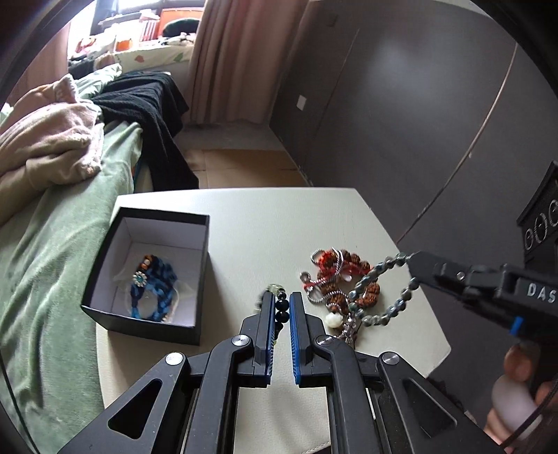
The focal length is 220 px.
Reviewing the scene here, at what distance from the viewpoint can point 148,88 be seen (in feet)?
1.936

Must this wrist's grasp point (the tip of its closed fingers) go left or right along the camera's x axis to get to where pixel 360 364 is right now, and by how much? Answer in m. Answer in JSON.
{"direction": "right", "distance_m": 0.031}

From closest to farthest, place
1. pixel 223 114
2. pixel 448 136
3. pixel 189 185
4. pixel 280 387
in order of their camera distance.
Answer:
pixel 280 387 < pixel 448 136 < pixel 189 185 < pixel 223 114

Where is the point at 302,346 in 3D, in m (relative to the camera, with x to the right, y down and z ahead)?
(0.009, 0.040, 0.076)

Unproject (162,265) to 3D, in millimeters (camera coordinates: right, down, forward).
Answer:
(-121, 23, 194)

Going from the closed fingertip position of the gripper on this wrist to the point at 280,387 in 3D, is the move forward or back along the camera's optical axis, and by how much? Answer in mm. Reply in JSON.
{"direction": "forward", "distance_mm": 38}

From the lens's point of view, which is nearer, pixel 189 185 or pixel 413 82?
pixel 413 82

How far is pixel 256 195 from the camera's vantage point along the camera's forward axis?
0.328 metres

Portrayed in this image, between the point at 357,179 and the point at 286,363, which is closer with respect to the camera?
the point at 286,363

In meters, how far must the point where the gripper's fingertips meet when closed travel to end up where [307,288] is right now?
0.124

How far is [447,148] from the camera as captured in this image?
0.452m

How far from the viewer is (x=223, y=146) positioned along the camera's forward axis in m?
1.241

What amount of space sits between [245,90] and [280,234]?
145.2cm

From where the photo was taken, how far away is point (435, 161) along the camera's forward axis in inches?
19.82

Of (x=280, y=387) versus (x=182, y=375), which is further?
(x=280, y=387)

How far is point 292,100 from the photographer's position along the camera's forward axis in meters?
1.218

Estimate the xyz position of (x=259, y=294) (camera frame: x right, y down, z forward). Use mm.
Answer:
(-23, 56, 228)

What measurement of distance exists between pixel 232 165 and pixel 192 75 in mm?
717

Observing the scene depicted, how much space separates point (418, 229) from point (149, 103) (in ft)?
3.206

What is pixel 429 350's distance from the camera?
221 millimetres

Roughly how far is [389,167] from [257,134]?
3.556ft

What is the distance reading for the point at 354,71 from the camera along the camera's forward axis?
2.319 ft

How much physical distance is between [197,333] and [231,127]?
162.3cm

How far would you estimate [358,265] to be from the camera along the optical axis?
27.3 centimetres

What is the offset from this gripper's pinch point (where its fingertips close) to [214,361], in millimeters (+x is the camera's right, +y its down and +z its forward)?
(-24, 9, -63)

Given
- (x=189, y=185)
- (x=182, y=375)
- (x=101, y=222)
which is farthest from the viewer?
(x=189, y=185)

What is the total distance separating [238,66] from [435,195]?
54.36 inches
